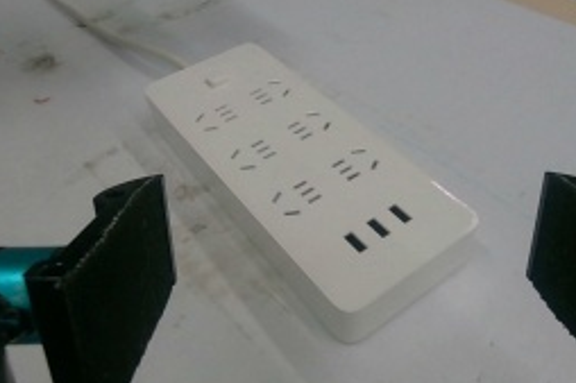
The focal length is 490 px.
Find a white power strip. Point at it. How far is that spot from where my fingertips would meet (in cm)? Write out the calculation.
Where the fingertips would meet: at (351, 259), depth ~ 11.2 cm
White power strip: at (309, 175), depth ~ 26.0 cm
Ahead = object depth - fingertip depth = 26.0 - 11.2 = 14.8 cm
Right of the fingertips ~ -1.0 cm
Down from the fingertips ~ -3.5 cm
Total distance = sqrt(ahead**2 + right**2 + down**2) = sqrt(14.8**2 + (-1.0)**2 + (-3.5)**2) = 15.2 cm
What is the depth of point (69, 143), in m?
0.334
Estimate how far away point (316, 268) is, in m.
0.222
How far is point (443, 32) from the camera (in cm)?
39.8
